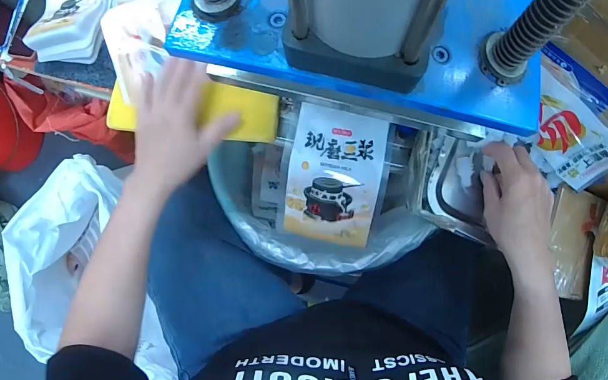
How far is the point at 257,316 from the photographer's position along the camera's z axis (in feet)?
1.591

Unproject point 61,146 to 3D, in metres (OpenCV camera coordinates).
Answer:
(-0.914, -0.128, 1.245)

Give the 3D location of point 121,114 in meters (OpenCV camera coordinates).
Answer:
(-0.220, -0.084, 0.419)

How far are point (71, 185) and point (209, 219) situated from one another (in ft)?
1.281

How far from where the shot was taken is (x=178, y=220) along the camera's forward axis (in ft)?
1.559

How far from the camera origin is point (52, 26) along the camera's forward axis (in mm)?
395

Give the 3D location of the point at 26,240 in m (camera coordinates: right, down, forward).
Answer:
(-0.579, 0.141, 0.661)

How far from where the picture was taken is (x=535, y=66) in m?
0.197

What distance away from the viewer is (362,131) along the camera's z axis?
373mm

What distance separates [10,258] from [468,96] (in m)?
0.828

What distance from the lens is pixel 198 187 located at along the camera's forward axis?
1.749ft

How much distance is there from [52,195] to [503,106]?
2.604 ft

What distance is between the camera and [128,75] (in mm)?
408

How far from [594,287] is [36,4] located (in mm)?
955

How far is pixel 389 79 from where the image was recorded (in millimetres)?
191

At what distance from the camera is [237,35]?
0.683 feet
